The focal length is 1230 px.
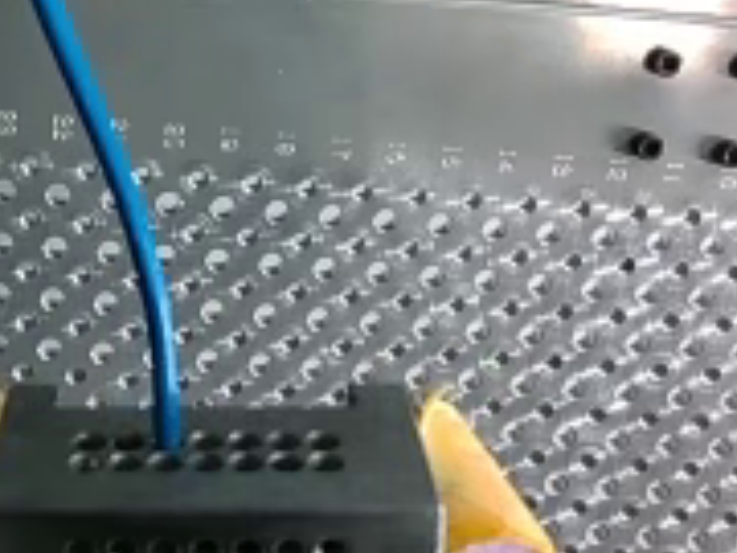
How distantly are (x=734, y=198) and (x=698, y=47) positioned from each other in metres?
0.06

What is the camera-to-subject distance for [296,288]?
18.15 inches

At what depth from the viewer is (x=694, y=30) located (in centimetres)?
45.0

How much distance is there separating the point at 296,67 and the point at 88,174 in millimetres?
84

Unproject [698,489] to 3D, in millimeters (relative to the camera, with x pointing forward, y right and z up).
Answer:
(508, 127, -83)

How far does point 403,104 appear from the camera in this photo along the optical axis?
44.2 cm

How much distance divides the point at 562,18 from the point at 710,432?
6.80 inches

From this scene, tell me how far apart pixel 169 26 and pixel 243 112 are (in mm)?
40

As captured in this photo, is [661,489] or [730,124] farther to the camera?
[661,489]

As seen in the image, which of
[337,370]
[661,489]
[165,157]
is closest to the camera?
[165,157]

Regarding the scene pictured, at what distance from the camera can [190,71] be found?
42.7 cm

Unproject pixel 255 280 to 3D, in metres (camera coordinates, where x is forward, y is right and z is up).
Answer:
(0.455, -0.041, -0.002)

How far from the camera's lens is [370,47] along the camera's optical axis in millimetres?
434

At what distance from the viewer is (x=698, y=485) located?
508 millimetres

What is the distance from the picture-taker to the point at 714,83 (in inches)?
17.99

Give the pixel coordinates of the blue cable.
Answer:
(67,59)

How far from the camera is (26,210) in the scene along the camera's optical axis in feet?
1.42

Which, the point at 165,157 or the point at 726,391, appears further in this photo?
the point at 726,391
